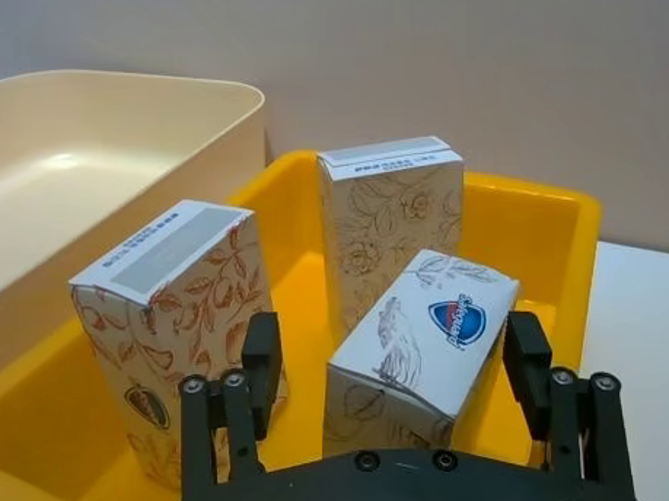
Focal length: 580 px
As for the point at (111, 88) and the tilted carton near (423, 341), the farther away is the point at (111, 88).
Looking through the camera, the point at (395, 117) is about 400 millimeters away.
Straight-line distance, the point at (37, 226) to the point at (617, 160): 408 millimeters.
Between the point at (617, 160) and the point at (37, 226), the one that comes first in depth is the point at (617, 160).
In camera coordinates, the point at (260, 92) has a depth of 422 millimeters.
